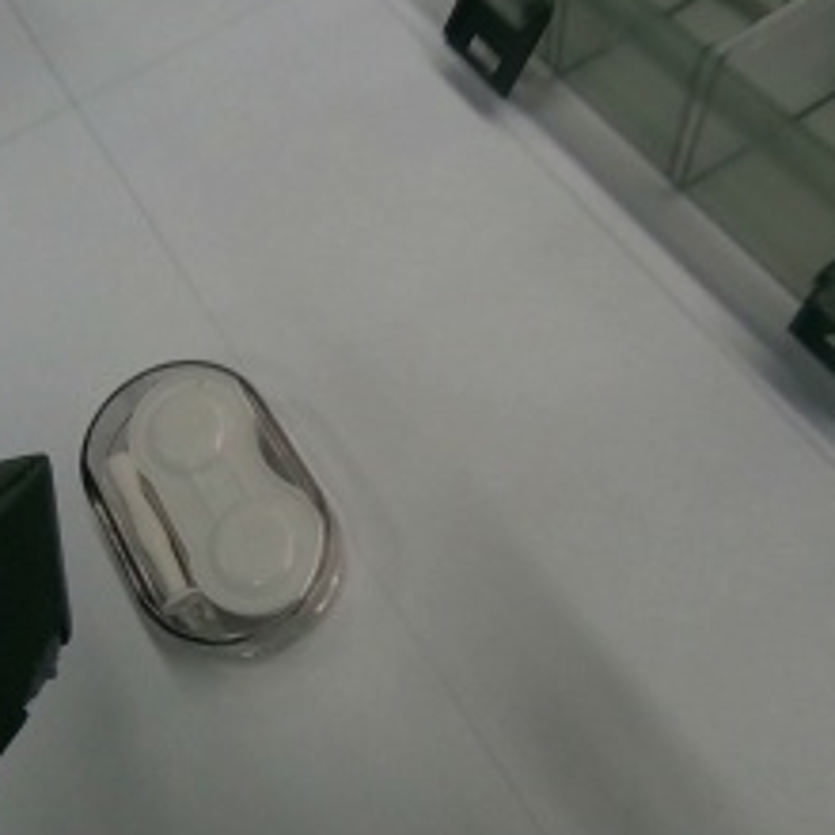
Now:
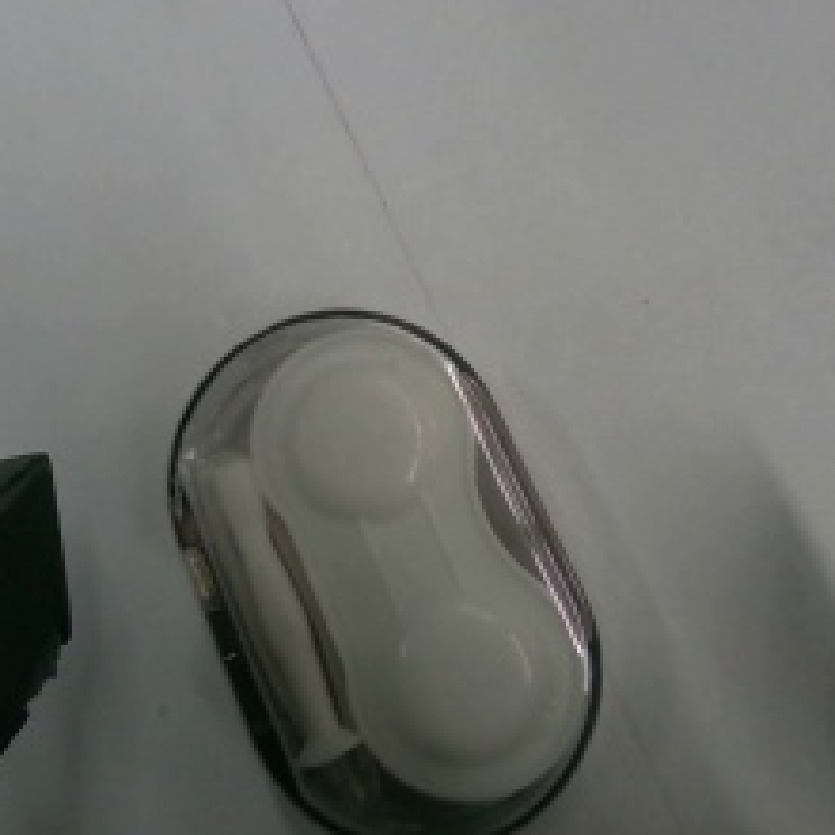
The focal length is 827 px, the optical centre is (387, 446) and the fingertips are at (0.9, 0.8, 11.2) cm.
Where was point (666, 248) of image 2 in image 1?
[376, 312]
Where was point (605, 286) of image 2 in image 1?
[342, 338]
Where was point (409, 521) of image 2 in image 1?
[219, 469]
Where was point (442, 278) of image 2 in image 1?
[246, 348]
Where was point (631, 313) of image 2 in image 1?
[359, 350]
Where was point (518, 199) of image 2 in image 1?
[287, 298]
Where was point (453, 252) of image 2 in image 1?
[252, 333]
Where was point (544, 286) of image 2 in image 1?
[306, 343]
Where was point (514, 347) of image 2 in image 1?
[291, 380]
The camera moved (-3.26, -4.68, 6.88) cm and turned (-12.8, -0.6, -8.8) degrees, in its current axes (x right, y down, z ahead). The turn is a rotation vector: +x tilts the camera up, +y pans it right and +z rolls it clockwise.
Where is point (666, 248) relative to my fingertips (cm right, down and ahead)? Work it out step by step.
Match in image 1: (376, 312)
Lens distortion: small
With the camera's turn undone = (376, 312) rotated by (12.8, 0.6, 8.8) degrees = (421, 113)
Parallax in x = 421 - 666 = -245 px
Pixels from centre = 421 - 387 = 34 px
Depth = (focal length * move right - pixels from centre * move ahead) / parallax = (827 * (-3.26) - 34 * 6.88) / (-245) = (-2696.02 - 233.92) / (-245) = -2929.94 / (-245) = 12.0 cm
Right of the camera = (x - centre x) * depth / focal length = (666 - 387) * 12.0 / 827 = 4.0 cm
Down from the camera = (y - centre y) * depth / focal length = (248 - 446) * 12.0 / 827 = -2.9 cm
Offset = (right, down, depth) - fingertips = (4.0, -2.9, 12.0) - (0.9, 0.8, 11.2) = (3.1, -3.7, 0.8) cm
Is that point where the fingertips would close? no
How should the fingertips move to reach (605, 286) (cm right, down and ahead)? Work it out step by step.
Match in image 1: (342, 338)
Lens distortion: small
With the camera's turn undone = (342, 338) rotated by (12.8, 0.6, 8.8) degrees = (381, 136)
Parallax in x = 381 - 605 = -224 px
Pixels from centre = 381 - 387 = -6 px
Depth = (focal length * move right - pixels from centre * move ahead) / parallax = (827 * (-3.26) - (-6) * 6.88) / (-224) = (-2696.02 - (-41.28)) / (-224) = -2654.74 / (-224) = 11.9 cm
Right of the camera = (x - centre x) * depth / focal length = (605 - 387) * 11.9 / 827 = 3.1 cm
Down from the camera = (y - centre y) * depth / focal length = (286 - 446) * 11.9 / 827 = -2.3 cm
Offset = (right, down, depth) - fingertips = (3.1, -2.3, 11.9) - (0.9, 0.8, 11.2) = (2.2, -3.1, 0.7) cm
Is that point where the fingertips would close? no
